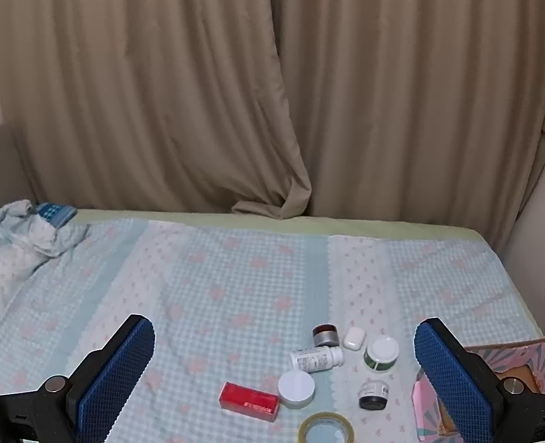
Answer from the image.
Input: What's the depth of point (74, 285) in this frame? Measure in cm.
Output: 77 cm.
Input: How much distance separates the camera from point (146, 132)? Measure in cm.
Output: 95 cm.
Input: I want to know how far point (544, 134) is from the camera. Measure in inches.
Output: 28 in.
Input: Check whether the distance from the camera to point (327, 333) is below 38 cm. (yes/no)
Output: No.
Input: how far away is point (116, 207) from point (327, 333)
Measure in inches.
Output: 38 in.
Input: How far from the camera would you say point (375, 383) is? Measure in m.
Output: 0.51 m.
